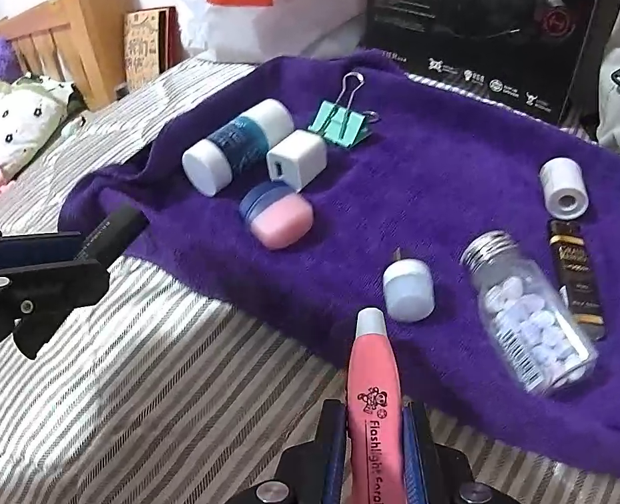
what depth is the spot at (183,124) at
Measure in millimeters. about 291 millimeters
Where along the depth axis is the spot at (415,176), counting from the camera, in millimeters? about 266 millimeters
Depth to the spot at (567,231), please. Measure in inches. about 8.2 inches
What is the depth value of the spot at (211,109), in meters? about 0.307 meters
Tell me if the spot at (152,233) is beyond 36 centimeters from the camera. no
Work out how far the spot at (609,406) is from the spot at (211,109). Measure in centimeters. about 32.3 centimeters
